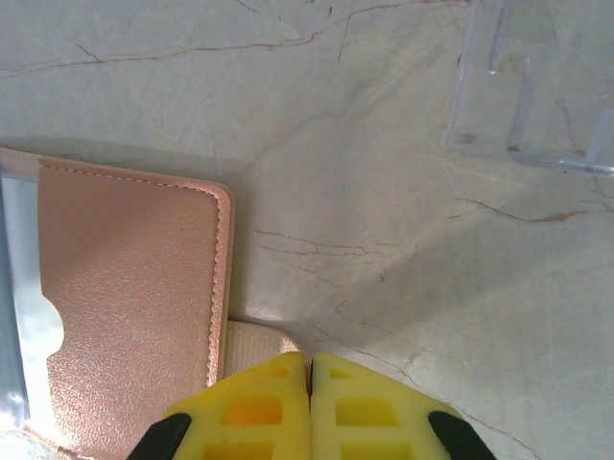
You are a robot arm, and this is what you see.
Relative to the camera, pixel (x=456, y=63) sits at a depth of 8.6 centimeters.
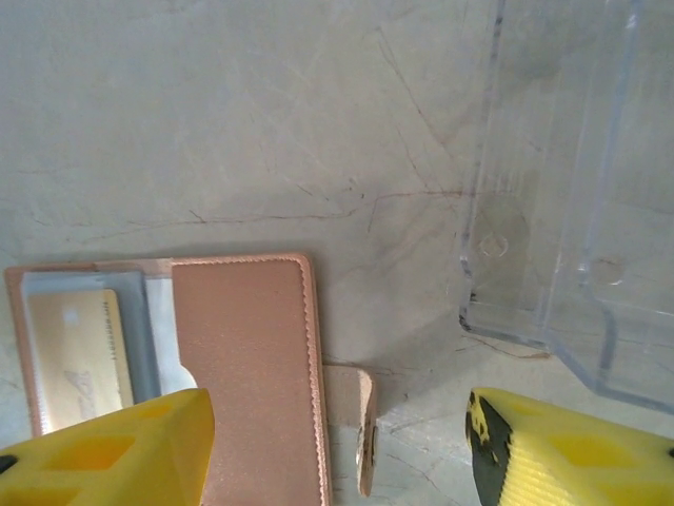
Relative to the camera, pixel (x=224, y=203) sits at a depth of 15.6 centimeters.
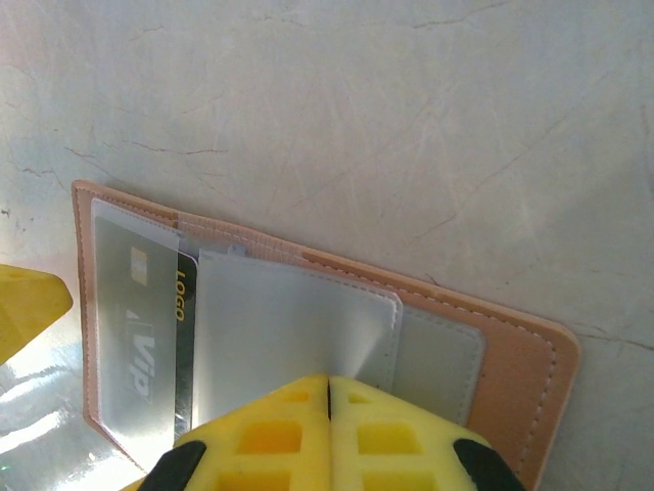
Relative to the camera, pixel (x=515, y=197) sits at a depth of 7.2 centimeters.
